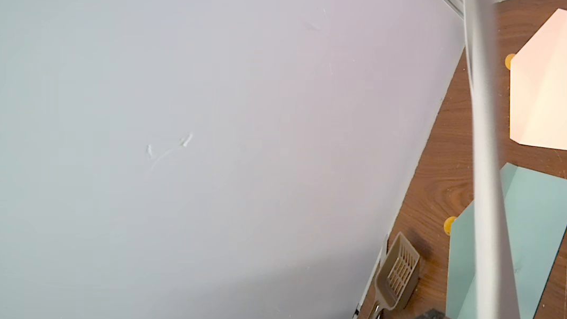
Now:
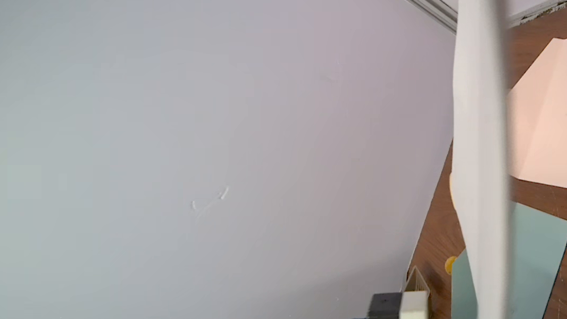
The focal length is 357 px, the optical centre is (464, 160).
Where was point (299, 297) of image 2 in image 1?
[270, 262]
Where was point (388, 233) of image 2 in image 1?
[368, 200]
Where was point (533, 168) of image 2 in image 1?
[536, 133]
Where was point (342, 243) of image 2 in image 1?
[320, 207]
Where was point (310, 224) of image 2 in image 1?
[287, 183]
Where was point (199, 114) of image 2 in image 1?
[166, 45]
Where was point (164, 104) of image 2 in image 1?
[123, 26]
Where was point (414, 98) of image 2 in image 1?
[403, 61]
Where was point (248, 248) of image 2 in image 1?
[215, 204]
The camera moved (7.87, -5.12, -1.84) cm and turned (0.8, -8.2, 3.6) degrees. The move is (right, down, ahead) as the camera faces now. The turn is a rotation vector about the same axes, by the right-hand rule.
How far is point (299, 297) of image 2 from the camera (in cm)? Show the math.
In image 1: (270, 262)
Lens distortion: small, but non-square pixels can throw off triangulation
Depth by eye ≈ 67.5 cm
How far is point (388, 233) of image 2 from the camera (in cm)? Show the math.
In image 1: (368, 200)
Lens distortion: small
With the camera's turn undone = (368, 200) rotated by (-0.8, 8.2, -3.6) degrees = (424, 208)
Parallax in x = 424 − 388 = 36 px
Pixels from centre = 424 − 464 = -40 px
Depth = (focal length × move right − pixels from centre × move ahead) / parallax = (357 × 7.87 − (-40) × (-1.84)) / 36 = (2809.59 − 73.6) / 36 = 2735.99 / 36 = 76.0 cm
